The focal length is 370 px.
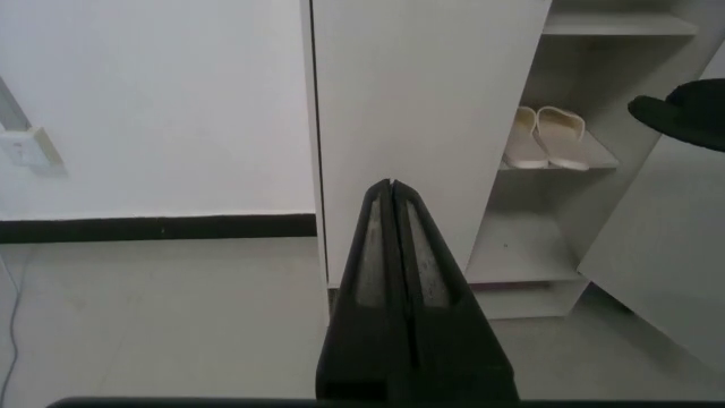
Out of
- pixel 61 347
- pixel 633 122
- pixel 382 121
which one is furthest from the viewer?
pixel 61 347

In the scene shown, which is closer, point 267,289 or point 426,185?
point 426,185

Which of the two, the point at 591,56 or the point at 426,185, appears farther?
the point at 591,56

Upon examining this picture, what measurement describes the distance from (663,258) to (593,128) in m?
0.260

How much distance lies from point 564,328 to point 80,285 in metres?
1.102

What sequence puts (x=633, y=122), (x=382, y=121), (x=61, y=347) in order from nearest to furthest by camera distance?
1. (x=382, y=121)
2. (x=633, y=122)
3. (x=61, y=347)

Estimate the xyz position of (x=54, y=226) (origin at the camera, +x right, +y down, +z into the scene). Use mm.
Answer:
(-755, 43, 911)

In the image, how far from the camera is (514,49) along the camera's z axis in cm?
41.6

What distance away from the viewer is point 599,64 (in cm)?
67.6

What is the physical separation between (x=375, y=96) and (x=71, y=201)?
0.833 metres

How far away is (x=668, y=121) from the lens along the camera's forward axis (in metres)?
0.284

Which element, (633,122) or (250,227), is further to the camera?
(250,227)

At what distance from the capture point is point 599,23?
495 millimetres

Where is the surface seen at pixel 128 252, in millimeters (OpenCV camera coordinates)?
(-583, 109, 927)

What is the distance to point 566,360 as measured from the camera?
0.755m

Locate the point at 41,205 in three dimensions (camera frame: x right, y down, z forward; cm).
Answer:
(-75.8, -0.7, 87.6)

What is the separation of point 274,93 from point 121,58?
10.87 inches

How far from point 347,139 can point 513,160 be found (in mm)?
295

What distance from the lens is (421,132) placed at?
47.6cm

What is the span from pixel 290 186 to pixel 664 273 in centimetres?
73.4

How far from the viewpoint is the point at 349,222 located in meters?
0.566

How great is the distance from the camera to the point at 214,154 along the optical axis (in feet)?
2.667

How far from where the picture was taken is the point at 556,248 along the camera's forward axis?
0.774 metres
